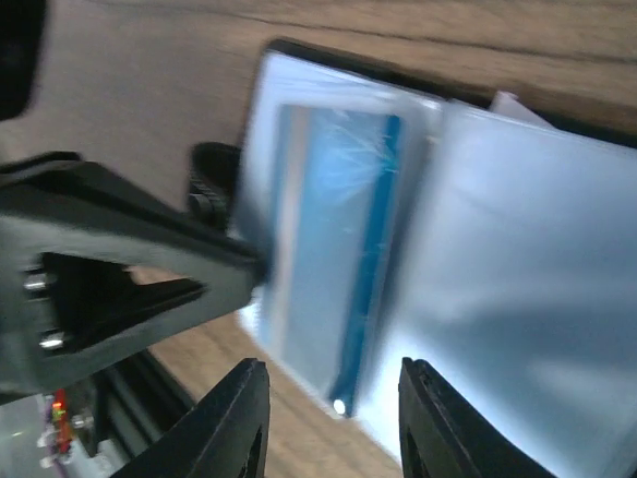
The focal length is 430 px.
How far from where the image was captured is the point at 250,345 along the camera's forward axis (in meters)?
0.182

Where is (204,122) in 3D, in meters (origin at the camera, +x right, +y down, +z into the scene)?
(-0.050, -0.052, 0.188)

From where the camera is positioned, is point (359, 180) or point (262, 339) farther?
point (262, 339)

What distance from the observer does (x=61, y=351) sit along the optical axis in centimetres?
13.7

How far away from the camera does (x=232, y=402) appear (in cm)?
7.2

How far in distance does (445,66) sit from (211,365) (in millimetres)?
166

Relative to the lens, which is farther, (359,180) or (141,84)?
(141,84)

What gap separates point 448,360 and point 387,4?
0.099 meters

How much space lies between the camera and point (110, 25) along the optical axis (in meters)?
0.244

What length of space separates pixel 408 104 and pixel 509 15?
30 mm

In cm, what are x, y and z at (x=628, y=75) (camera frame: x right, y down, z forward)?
(6.3, -3.3, 8.3)

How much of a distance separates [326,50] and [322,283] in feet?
0.245

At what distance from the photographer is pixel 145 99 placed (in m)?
0.224

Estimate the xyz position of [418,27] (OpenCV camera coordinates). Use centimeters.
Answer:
(2.7, -5.7, 11.3)

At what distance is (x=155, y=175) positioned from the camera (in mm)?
224

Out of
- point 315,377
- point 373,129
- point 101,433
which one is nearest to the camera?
point 373,129

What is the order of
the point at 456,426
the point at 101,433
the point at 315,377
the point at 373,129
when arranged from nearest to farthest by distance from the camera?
1. the point at 456,426
2. the point at 373,129
3. the point at 315,377
4. the point at 101,433

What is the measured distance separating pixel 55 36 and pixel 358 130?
30.5 centimetres

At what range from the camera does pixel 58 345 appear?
0.137 meters

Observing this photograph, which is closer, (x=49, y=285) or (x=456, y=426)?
(x=456, y=426)

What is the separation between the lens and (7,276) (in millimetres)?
123

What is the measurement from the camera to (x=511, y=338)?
0.093 meters

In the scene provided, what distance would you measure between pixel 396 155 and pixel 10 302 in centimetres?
12.0
